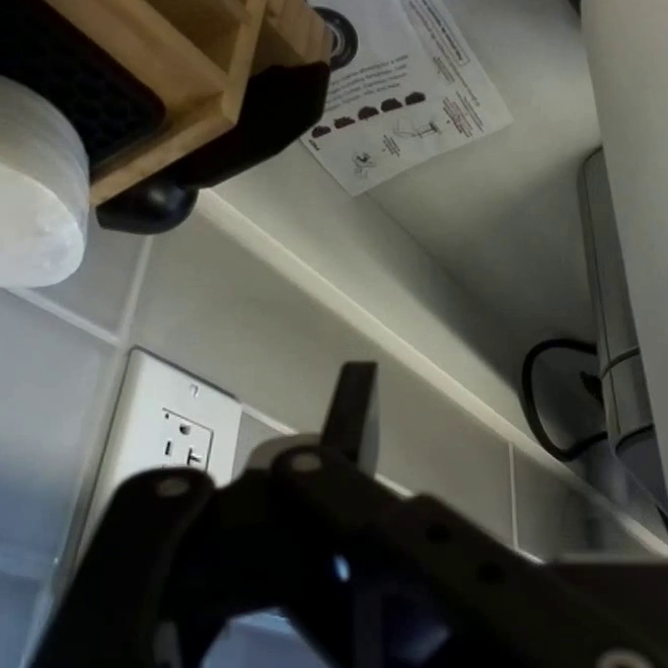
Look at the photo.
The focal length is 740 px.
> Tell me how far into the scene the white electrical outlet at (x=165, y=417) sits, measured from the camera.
35.4cm
